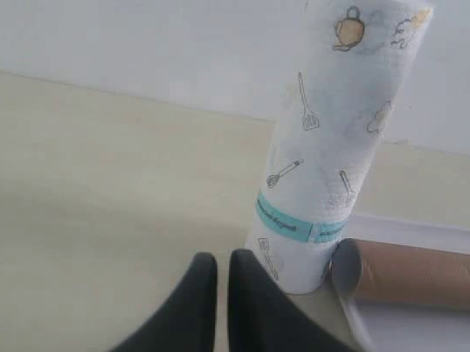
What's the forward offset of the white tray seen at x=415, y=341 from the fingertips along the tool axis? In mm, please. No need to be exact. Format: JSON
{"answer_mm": 187}

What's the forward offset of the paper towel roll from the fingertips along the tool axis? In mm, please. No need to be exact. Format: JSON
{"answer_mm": 188}

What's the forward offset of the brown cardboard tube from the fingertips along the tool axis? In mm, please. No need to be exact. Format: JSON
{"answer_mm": 204}

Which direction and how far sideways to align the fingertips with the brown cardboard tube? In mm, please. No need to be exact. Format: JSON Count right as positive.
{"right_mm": 163}

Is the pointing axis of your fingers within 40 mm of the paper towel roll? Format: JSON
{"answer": false}

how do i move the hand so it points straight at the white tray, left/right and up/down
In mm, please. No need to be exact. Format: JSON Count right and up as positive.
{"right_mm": 157, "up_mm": -171}

